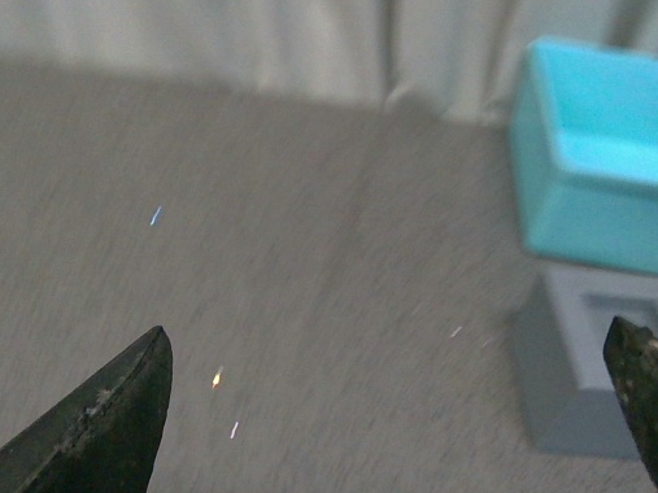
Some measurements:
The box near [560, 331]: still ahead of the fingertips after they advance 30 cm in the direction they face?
No
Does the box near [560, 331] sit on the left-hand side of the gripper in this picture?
No
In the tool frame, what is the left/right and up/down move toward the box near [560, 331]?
Right 12.7 cm; down 13.5 cm
